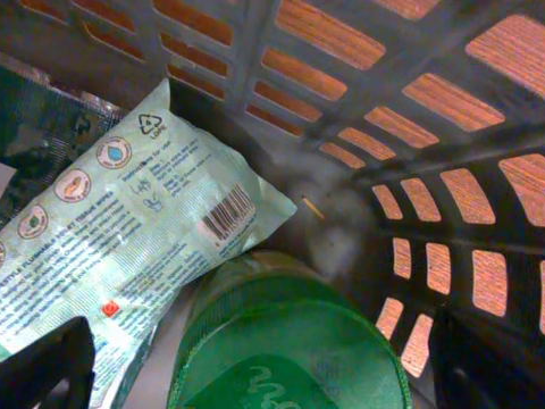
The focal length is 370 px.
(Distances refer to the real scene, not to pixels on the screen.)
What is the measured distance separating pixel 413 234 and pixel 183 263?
92 mm

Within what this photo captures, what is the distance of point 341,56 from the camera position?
0.089 metres

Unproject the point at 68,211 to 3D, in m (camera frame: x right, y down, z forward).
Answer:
(-0.075, 0.003, 0.131)

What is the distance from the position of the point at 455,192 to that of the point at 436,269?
0.036m

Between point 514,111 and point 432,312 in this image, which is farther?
point 432,312

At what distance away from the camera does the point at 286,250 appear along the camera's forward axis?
0.177m

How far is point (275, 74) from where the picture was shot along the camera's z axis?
0.111m

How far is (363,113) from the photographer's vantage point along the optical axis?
0.363ft

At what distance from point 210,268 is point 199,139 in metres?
0.054

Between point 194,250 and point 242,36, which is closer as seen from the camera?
point 242,36

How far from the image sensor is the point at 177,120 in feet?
0.485

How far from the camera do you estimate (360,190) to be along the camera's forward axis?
0.554ft

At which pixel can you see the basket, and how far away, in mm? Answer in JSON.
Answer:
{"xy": [525, 148], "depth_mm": 86}

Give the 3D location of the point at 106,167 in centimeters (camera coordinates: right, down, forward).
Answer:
(-6.3, -1.4, 13.6)

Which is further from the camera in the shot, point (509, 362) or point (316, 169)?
point (316, 169)

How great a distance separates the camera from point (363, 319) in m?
0.095

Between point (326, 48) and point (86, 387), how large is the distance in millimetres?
99

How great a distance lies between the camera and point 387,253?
169mm
